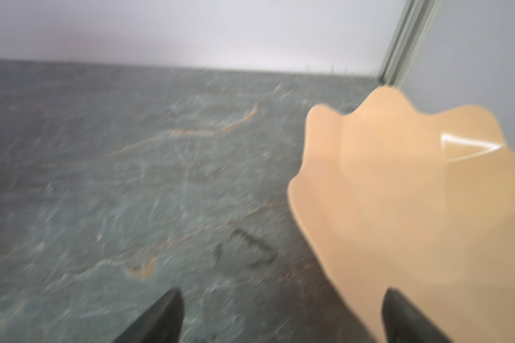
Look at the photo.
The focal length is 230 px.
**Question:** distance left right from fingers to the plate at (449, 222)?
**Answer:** right 15.8 cm

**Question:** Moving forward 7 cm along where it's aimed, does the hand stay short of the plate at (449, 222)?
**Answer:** yes

